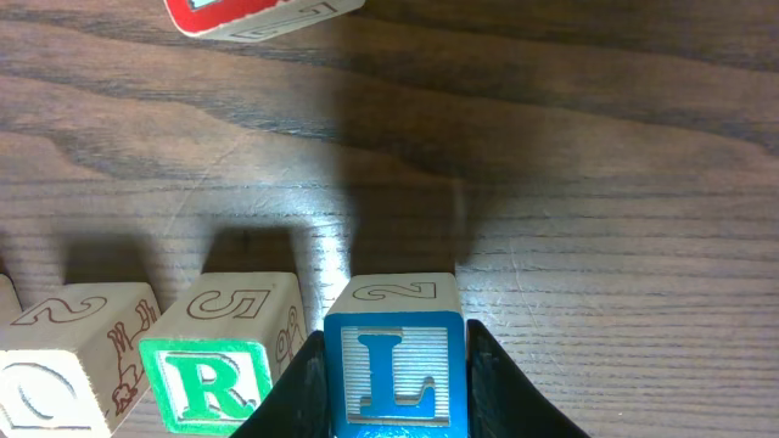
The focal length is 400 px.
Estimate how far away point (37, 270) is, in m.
0.120
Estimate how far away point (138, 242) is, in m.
0.114
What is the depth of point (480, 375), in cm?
7.1
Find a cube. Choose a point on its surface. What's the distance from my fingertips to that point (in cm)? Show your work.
Where the fingertips would meet: at (384, 362), depth ≈ 9.5 cm
Cube: at (393, 320), depth ≈ 8.0 cm
Ahead = object depth - fingertip depth = 8.0 - 9.5 = -1.5 cm
Right of the fingertips ≈ 0.2 cm
Down from the fingertips ≈ -1.4 cm
Total distance = √(ahead² + right² + down²) = √((-1.5)² + 0.2² + (-1.4)²) = 2.1 cm
